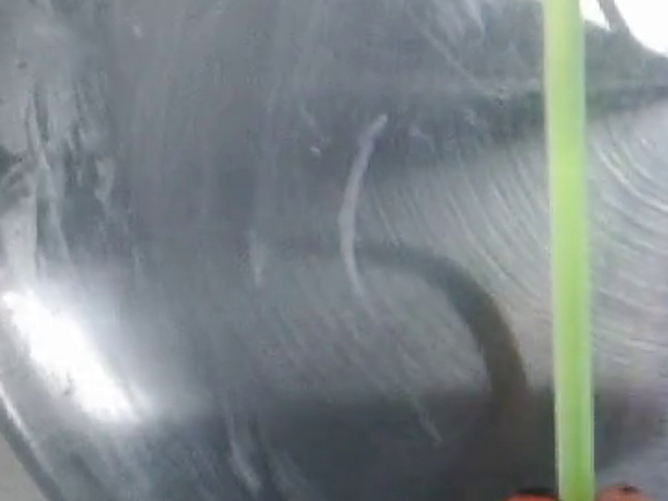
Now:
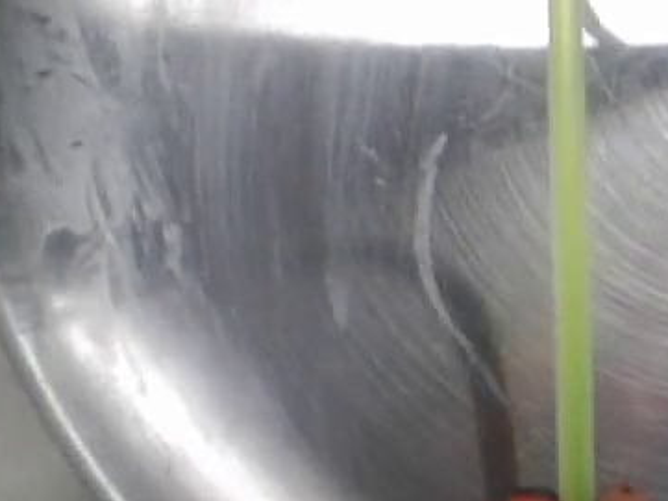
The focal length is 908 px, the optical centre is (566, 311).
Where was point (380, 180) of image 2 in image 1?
[315, 147]
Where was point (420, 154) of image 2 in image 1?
[359, 130]
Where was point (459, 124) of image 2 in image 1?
[401, 107]
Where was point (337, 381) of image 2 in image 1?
[247, 334]
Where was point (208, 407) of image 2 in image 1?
[117, 338]
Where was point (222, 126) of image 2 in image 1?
[167, 68]
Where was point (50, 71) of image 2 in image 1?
out of view
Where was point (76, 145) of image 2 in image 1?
[21, 66]
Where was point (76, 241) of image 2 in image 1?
[9, 160]
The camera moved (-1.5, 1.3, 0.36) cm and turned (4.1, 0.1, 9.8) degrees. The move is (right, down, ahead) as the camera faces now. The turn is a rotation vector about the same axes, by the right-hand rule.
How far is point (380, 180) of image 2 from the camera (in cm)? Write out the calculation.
Match in image 1: (315, 147)
Lens distortion: small
With the camera's turn undone = (315, 147) rotated by (-4.1, -0.1, -9.8) degrees = (297, 258)
Parallax in x = 297 - 380 = -83 px
Pixels from centre = 297 - 566 = -269 px
Depth = (focal length * move right - pixels from centre * move ahead) / parallax = (908 * (-1.5) - (-269) * 0.36) / (-83) = (-1362 - (-96.84)) / (-83) = -1265.16 / (-83) = 15.2 cm
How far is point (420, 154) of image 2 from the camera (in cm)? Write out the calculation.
Match in image 1: (359, 130)
Lens distortion: small
With the camera's turn undone = (359, 130) rotated by (-4.1, -0.1, -9.8) degrees = (337, 234)
Parallax in x = 337 - 420 = -83 px
Pixels from centre = 337 - 566 = -229 px
Depth = (focal length * move right - pixels from centre * move ahead) / parallax = (908 * (-1.5) - (-229) * 0.36) / (-83) = (-1362 - (-82.44)) / (-83) = -1279.56 / (-83) = 15.4 cm
